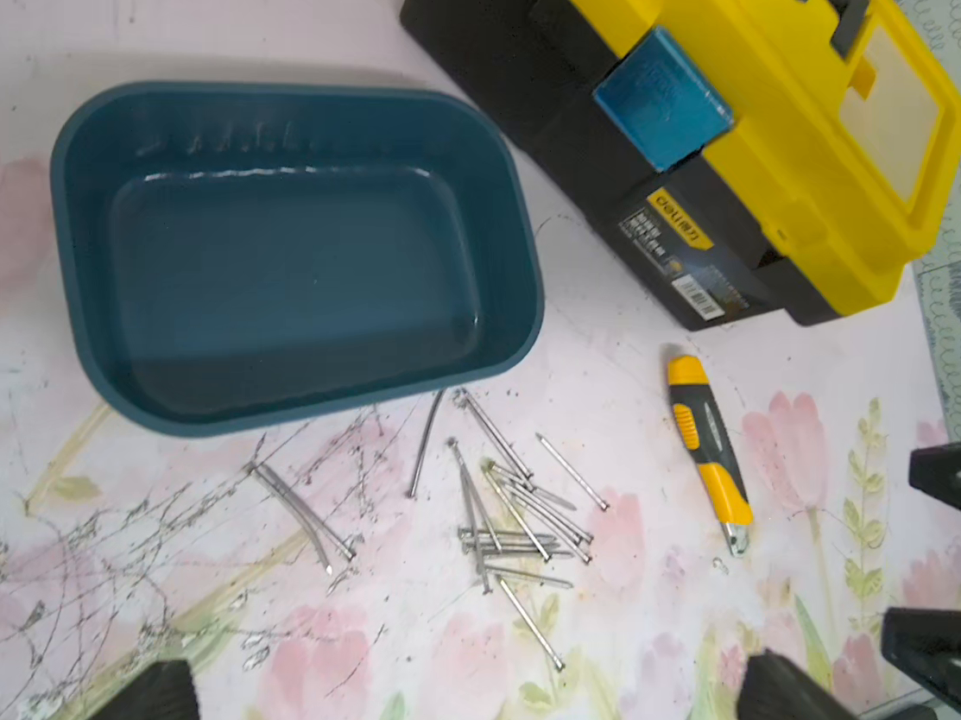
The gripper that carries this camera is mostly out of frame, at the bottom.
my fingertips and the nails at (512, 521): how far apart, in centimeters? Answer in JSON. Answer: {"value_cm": 30}
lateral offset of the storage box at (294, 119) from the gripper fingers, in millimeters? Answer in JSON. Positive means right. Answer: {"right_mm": -97}
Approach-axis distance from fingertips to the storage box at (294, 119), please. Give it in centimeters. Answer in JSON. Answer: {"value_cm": 29}
